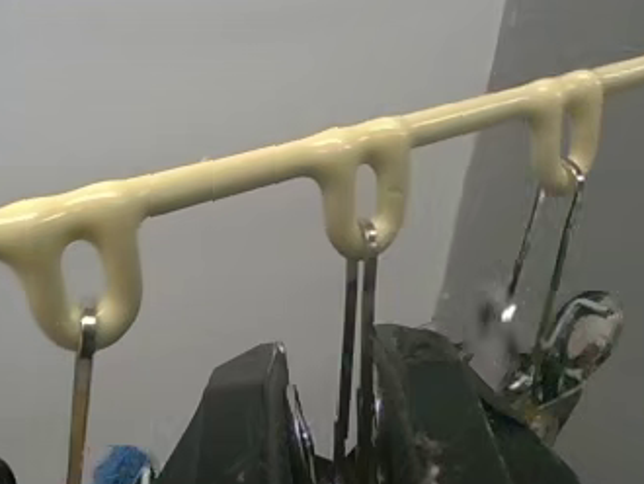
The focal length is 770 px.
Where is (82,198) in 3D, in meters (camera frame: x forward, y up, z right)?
(0.098, 0.006, -0.031)

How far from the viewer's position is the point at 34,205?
97mm

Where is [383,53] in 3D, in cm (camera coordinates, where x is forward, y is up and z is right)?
(81.0, 19.0, 6.1)

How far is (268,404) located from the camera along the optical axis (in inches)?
3.27

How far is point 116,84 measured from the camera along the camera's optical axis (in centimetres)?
70.1

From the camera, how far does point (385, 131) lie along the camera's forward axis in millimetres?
114

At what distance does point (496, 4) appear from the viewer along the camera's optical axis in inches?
33.41

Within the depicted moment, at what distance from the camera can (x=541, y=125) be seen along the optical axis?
0.139 m

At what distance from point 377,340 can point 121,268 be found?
35mm

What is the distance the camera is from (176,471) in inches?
2.94

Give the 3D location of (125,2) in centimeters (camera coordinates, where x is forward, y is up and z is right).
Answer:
(67.7, 20.5, -16.9)

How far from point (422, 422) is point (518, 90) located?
0.078 metres

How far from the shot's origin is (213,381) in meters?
0.088

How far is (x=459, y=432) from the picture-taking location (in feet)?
0.244
